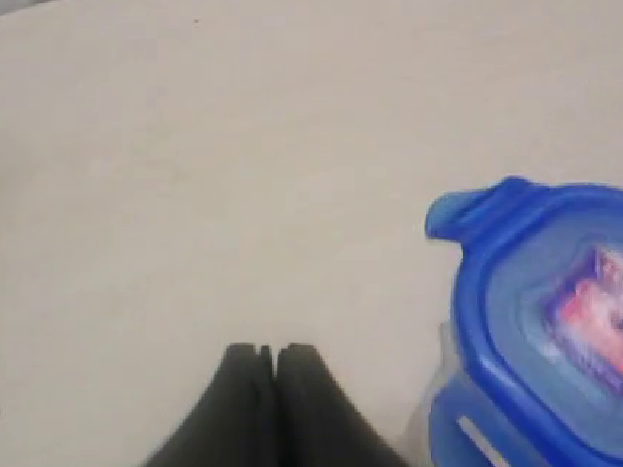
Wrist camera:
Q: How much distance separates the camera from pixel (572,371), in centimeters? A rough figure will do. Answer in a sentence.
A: Along the camera's viewing axis, pixel (572,371) is 19 cm out.
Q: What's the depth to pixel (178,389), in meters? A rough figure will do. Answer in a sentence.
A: In camera coordinates, pixel (178,389) has a depth of 0.36 m.
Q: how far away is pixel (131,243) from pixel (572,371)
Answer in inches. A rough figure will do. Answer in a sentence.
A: In the real scene, pixel (572,371) and pixel (131,243) are separated by 11 in, point to point.
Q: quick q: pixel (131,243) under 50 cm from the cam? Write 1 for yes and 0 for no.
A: 1
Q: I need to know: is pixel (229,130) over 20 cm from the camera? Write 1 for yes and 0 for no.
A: 1
